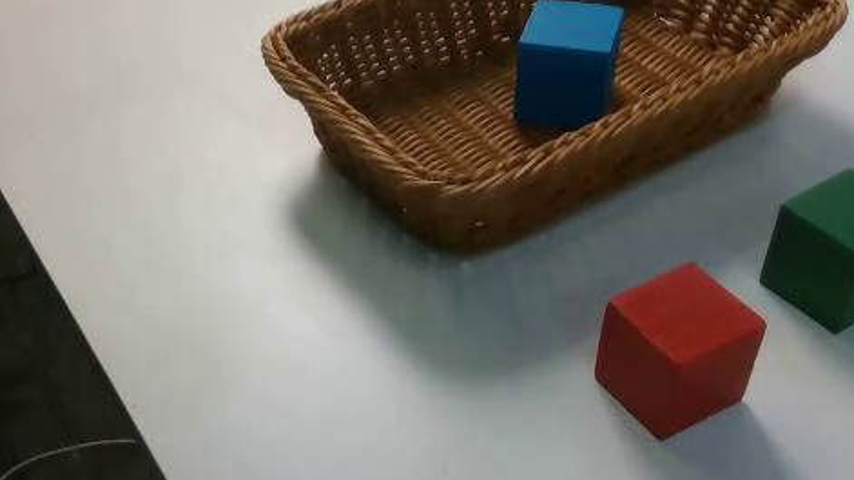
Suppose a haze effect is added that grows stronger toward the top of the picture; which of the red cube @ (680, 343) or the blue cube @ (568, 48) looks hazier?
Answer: the blue cube
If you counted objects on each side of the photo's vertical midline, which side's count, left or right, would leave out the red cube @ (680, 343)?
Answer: left
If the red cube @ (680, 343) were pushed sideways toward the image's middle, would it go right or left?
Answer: left
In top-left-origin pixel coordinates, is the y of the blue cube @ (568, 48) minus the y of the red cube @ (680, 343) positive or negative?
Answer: negative
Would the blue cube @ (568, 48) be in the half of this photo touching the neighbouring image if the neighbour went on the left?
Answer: no
